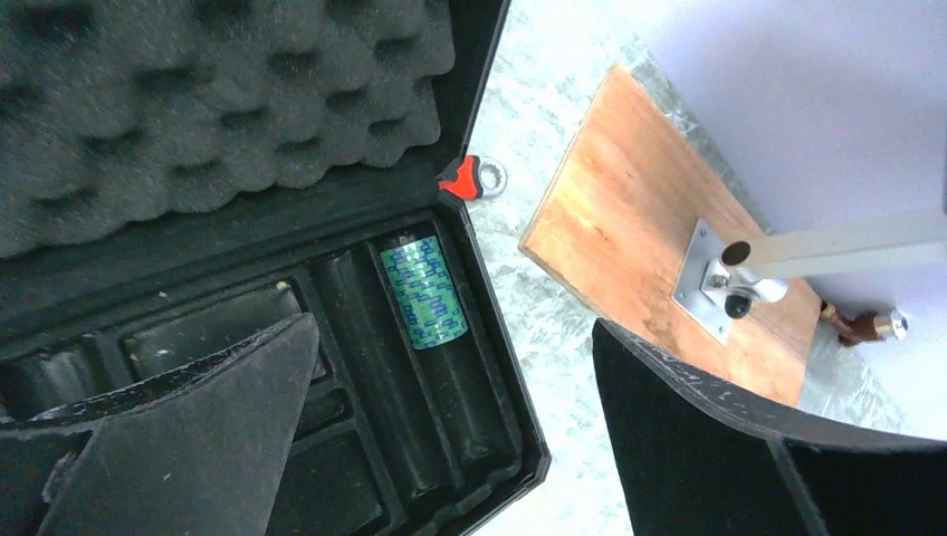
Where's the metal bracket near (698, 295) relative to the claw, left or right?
right
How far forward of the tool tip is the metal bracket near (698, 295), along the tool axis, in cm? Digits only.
21.7
